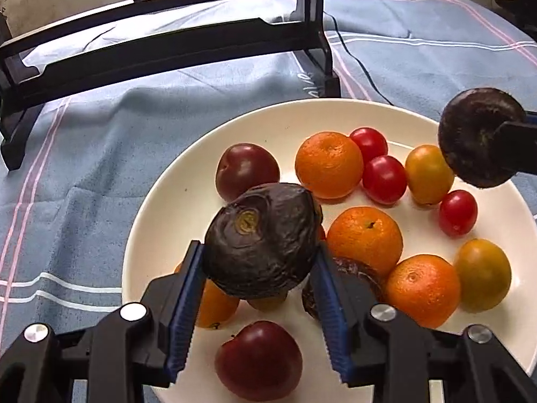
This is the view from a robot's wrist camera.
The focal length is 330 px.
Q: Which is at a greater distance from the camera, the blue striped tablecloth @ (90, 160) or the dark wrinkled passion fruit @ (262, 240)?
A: the blue striped tablecloth
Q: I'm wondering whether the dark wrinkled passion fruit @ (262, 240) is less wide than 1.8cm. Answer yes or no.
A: no
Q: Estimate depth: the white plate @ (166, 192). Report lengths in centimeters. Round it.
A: 20cm
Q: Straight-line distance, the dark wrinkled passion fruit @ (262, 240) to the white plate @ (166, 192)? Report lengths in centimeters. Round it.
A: 12cm
